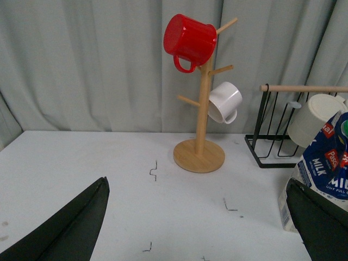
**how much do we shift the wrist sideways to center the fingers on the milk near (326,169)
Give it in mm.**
201 to the right

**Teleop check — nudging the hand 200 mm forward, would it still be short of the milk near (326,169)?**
no

